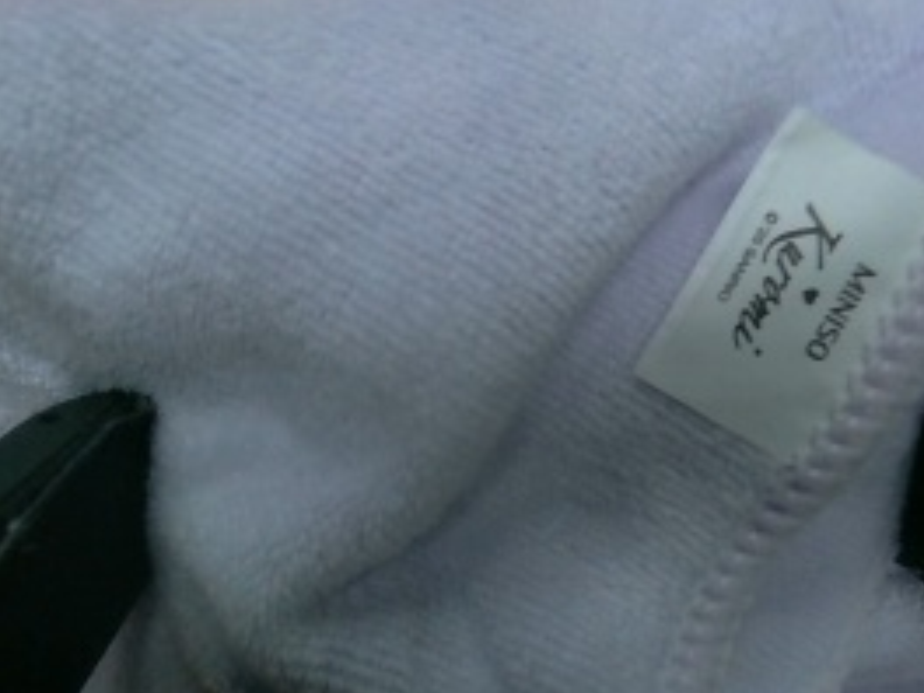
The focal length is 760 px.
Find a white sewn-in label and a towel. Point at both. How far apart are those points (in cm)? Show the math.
White sewn-in label: pixel (789, 285), depth: about 8.5 cm
Towel: pixel (414, 376), depth: about 7.8 cm
Offset in the image plane: about 4.3 cm
Depth offset = 8.5 - 7.8 = 0.7 cm
Total distance = sqrt(offset in the image plane^2 + depth offset^2) = sqrt(4.3^2 + 0.7^2) = 4.4 cm
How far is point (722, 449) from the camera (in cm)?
8.5
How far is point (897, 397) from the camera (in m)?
0.09
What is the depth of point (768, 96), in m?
0.09
